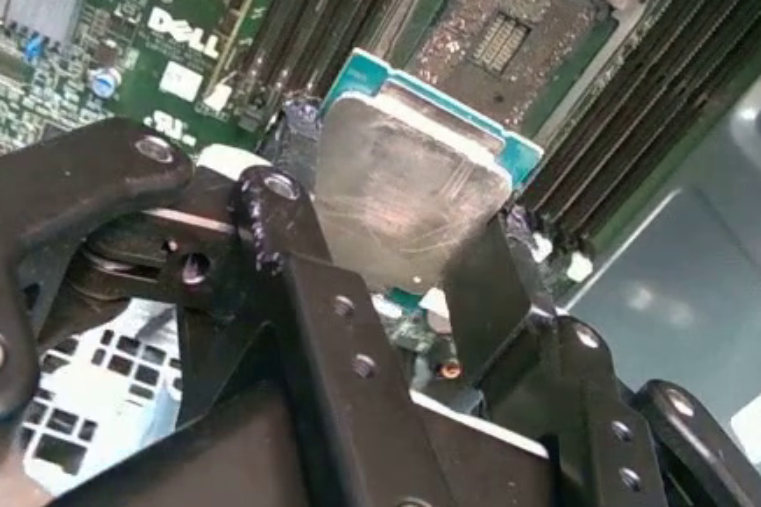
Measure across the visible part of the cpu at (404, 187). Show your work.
Real span: about 3.9 cm
Opposite edges: (320, 140), (479, 229)
Apparent span = sqrt((479 - 320)^2 + (229 - 140)^2) = 182 px
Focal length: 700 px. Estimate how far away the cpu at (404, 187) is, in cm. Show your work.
Distance = focal length * real span / apparent span = 700 * 3.9 / 182 = 15.0 cm
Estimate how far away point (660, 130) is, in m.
0.266
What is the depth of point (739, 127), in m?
0.256
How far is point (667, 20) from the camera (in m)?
0.238
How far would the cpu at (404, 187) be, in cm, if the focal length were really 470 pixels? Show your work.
Distance = focal length * real span / apparent span = 470 * 3.9 / 182 = 10.1 cm
